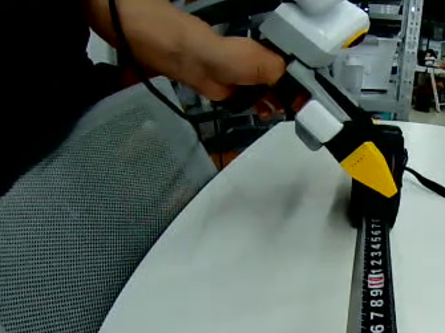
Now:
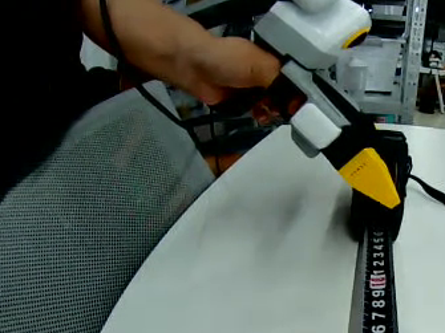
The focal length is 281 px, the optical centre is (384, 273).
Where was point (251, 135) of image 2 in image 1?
[247, 134]
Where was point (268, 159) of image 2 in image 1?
[269, 154]
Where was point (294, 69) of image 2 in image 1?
[298, 68]
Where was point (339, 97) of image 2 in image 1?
[340, 95]
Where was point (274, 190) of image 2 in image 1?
[274, 183]
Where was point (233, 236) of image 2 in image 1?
[235, 227]
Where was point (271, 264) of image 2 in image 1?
[273, 253]
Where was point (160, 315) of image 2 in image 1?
[163, 302]
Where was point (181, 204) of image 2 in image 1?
[182, 198]
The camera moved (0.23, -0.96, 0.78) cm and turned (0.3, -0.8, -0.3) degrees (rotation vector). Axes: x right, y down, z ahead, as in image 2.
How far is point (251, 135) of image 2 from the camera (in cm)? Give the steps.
Same point in image 1: (247, 134)
Lens distortion: too large to triangulate
Estimated depth ≈ 133.6 cm
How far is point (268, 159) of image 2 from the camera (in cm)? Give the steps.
Same point in image 1: (269, 154)
Lens distortion: too large to triangulate
Estimated depth ≈ 38.3 cm
